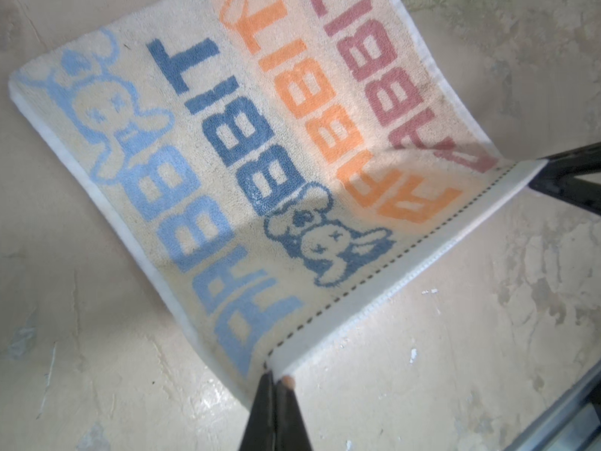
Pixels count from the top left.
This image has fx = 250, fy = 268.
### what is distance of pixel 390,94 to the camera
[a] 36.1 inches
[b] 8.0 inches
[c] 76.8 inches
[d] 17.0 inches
b

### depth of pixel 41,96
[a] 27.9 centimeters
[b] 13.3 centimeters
b

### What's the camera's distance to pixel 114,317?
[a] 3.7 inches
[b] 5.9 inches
b

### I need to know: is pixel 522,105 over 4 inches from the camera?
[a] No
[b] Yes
b

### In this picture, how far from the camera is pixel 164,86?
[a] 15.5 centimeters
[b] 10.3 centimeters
a

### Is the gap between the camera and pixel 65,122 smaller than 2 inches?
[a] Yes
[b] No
b

